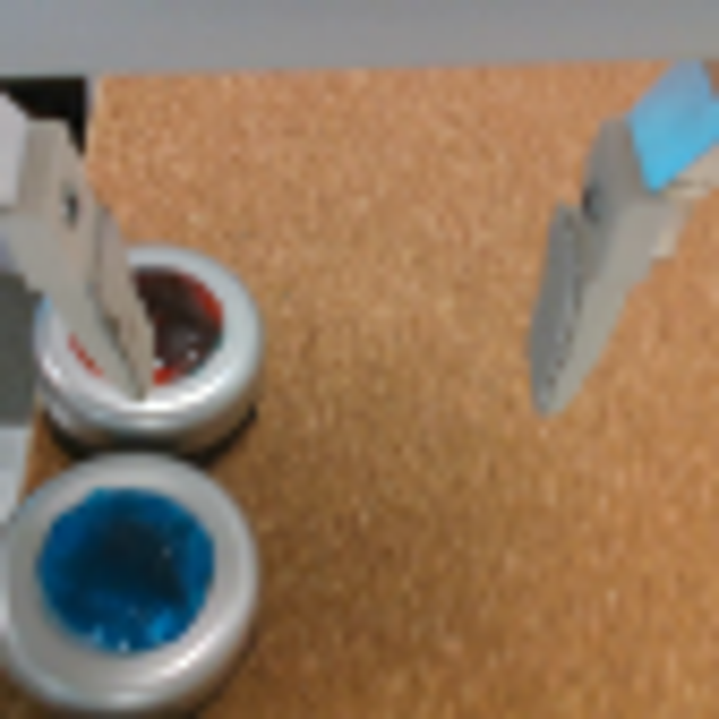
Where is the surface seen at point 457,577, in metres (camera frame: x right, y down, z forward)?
(0.028, 0.068, 0.282)

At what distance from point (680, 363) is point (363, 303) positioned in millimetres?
119

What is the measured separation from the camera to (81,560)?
8.72 inches

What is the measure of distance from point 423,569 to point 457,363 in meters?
0.076

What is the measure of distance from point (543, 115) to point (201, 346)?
202 millimetres

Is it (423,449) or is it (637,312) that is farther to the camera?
(637,312)

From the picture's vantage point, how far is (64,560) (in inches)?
8.69

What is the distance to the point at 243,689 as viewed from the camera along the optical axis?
0.838 feet

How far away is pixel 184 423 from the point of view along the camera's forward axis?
0.256 metres

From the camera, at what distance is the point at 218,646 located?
228 millimetres

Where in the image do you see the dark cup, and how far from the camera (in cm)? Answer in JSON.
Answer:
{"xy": [184, 320], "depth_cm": 26.4}

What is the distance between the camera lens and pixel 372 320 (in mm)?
321

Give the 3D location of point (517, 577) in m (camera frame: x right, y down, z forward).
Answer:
(0.047, 0.069, 0.285)

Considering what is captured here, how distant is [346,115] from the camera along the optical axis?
0.368 m

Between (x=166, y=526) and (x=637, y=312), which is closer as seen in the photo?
(x=166, y=526)

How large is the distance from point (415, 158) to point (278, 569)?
0.175 m

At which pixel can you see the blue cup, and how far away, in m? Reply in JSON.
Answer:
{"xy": [115, 577], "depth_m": 0.223}

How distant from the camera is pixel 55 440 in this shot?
273mm

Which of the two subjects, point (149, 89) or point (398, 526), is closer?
point (398, 526)
